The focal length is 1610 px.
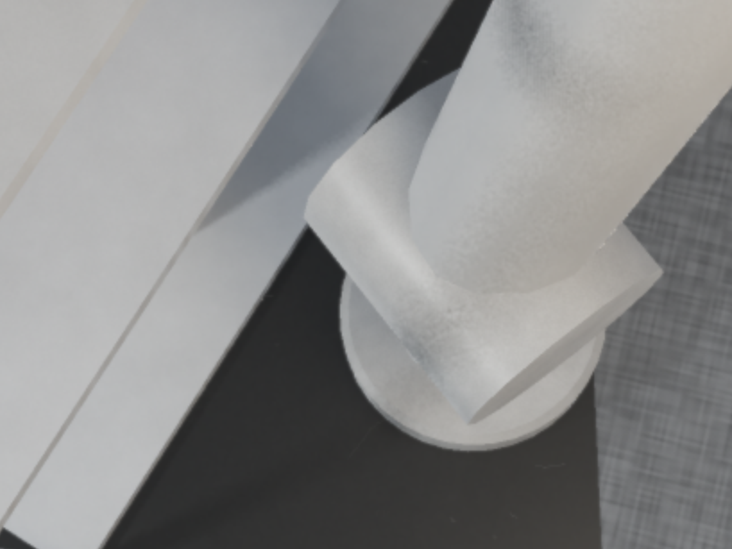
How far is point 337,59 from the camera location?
2.571 feet

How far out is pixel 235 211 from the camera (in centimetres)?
76.9

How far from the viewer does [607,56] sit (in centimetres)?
41.1

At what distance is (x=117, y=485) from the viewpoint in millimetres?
743

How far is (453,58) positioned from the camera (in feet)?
2.593

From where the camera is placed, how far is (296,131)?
2.548 feet

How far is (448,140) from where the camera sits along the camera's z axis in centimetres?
51.0

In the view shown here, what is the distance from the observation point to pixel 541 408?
2.351ft

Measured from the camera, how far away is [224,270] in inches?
30.05
